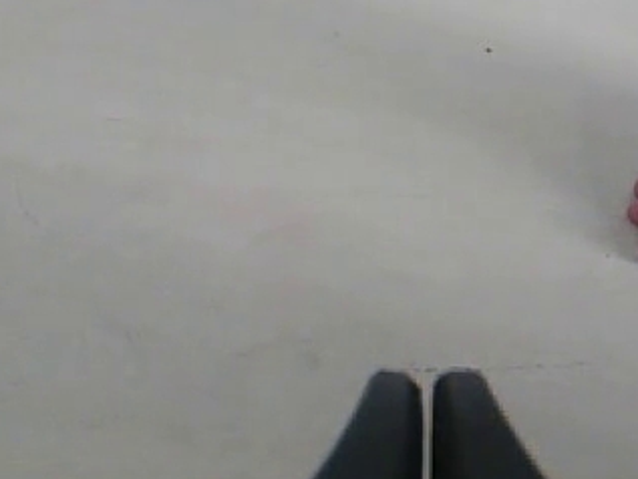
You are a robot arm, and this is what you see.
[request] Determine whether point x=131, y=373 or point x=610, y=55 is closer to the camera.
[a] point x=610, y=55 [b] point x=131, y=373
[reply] b
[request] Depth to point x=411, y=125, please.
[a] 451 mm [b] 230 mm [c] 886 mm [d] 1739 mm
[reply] a
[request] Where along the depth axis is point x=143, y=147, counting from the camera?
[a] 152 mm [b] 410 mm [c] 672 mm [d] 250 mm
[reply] b
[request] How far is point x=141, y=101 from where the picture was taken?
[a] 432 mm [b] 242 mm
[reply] a
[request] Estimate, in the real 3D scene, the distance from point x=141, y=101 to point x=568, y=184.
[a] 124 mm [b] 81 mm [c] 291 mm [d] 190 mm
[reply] d
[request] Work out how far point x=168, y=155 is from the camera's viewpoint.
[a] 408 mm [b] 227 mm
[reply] a
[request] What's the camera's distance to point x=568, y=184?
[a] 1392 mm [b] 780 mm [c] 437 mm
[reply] c
